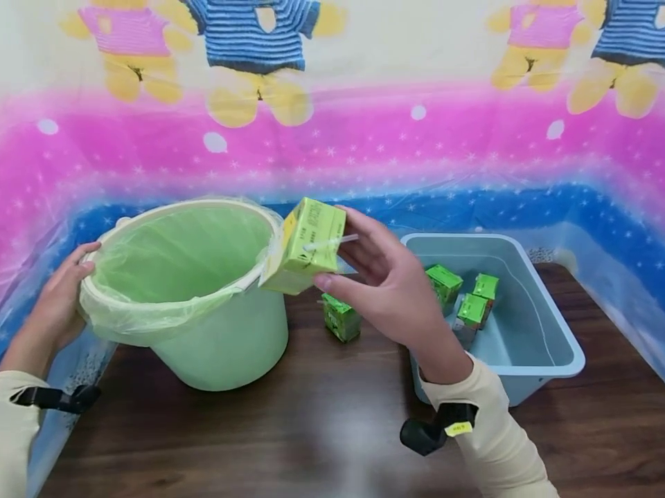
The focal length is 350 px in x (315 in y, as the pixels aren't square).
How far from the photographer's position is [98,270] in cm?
47.4

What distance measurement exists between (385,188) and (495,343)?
40.7 centimetres

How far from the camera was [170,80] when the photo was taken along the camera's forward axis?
1.788 feet

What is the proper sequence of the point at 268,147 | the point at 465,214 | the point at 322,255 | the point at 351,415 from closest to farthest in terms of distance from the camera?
the point at 322,255
the point at 351,415
the point at 268,147
the point at 465,214

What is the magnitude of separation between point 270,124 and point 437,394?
20.35 inches

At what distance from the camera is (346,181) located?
68.5 cm

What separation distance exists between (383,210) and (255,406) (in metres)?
0.475

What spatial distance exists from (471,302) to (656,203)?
14.84 inches

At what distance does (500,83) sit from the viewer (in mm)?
593

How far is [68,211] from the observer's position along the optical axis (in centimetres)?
62.5

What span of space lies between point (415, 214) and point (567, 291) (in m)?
0.417

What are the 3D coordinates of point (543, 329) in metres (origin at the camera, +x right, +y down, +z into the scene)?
(0.333, 0.141, 0.531)

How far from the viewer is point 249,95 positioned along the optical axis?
564 mm

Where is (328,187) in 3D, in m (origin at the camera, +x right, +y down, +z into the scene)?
(-0.007, -0.135, 0.690)

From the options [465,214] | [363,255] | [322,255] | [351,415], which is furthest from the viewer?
[465,214]

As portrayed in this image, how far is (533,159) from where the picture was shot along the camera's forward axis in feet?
2.220

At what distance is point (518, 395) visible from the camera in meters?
0.547

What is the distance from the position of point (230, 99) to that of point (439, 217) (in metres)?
0.484

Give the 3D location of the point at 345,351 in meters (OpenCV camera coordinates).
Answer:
(0.026, 0.221, 0.669)

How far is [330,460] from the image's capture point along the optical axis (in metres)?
0.497

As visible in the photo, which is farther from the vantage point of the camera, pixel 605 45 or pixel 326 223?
pixel 605 45

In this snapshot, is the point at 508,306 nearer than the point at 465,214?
Yes
